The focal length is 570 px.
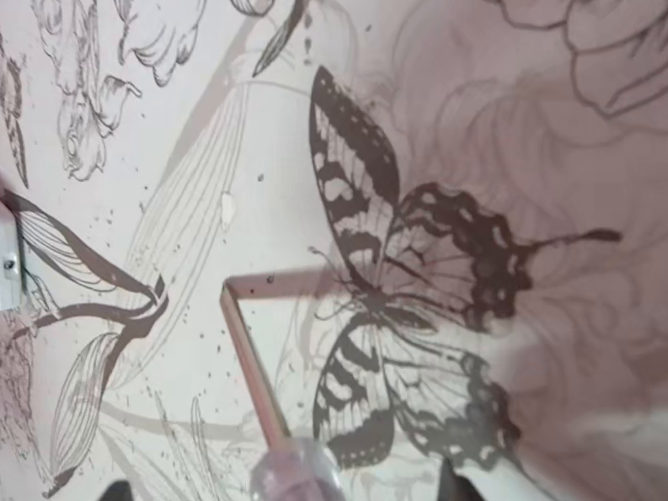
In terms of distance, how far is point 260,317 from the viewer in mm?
155

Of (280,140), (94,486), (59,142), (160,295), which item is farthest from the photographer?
(94,486)

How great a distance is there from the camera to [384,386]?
0.127 meters

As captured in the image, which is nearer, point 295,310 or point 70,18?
point 295,310

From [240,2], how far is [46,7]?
136mm

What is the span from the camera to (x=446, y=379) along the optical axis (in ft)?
0.376

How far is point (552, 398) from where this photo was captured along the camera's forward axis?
0.100m

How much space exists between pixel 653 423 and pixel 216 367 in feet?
0.398

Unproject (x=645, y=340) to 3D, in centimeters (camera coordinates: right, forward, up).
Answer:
(4.4, 8.7, -1.1)

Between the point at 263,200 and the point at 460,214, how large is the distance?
0.057 metres

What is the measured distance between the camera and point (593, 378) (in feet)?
0.308

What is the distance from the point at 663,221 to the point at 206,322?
12.9 centimetres

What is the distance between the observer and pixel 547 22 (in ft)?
0.279

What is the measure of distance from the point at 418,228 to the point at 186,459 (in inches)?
5.44

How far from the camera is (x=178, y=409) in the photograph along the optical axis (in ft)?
0.670

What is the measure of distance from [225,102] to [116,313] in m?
0.119

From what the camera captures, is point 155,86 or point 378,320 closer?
point 378,320

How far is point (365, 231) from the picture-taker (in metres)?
0.121

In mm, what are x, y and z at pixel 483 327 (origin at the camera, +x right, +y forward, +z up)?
(26, 106, -12)

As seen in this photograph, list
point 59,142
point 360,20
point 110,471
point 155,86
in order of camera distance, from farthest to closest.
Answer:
point 110,471, point 59,142, point 155,86, point 360,20

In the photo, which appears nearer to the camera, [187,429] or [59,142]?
[187,429]

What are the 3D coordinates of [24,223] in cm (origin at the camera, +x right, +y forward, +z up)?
(-17.1, 30.0, 1.4)

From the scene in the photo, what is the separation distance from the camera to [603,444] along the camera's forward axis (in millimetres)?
96
